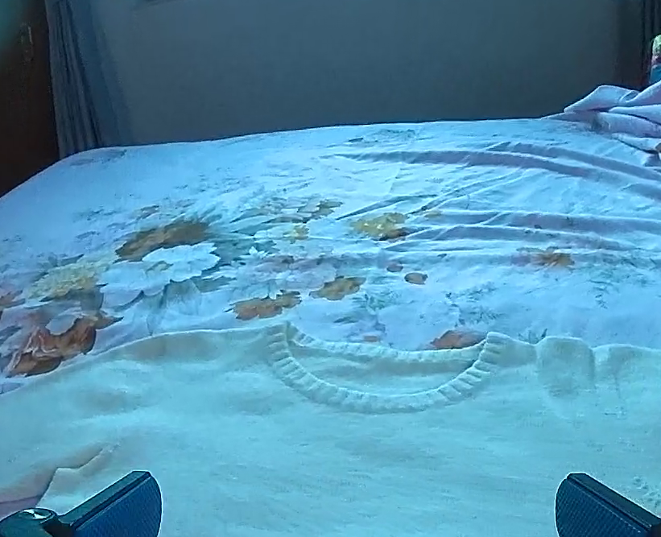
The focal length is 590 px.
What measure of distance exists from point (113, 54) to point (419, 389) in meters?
1.950

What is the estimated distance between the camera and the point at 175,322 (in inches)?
20.01

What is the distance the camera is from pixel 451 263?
0.561 metres

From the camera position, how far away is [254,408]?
1.258 ft

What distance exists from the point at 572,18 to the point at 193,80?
124.0 centimetres

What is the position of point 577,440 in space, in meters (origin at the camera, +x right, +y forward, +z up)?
(0.144, 0.319, -0.098)

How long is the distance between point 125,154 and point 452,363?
1.058 metres

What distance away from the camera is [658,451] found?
0.296 metres

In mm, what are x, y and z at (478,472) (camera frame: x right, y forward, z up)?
(81, 310, -111)

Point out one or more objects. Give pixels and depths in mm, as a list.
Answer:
- bed (603, 229): 591 mm
- cream sweater (361, 460): 328 mm

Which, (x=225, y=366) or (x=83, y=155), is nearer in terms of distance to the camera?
(x=225, y=366)

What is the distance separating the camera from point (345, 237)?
0.649m

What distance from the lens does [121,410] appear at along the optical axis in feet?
1.296

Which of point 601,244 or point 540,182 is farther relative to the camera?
point 540,182

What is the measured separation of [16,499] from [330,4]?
177.1 centimetres

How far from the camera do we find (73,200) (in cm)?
98.8

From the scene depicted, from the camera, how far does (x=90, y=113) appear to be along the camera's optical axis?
1891mm

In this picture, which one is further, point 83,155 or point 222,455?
point 83,155
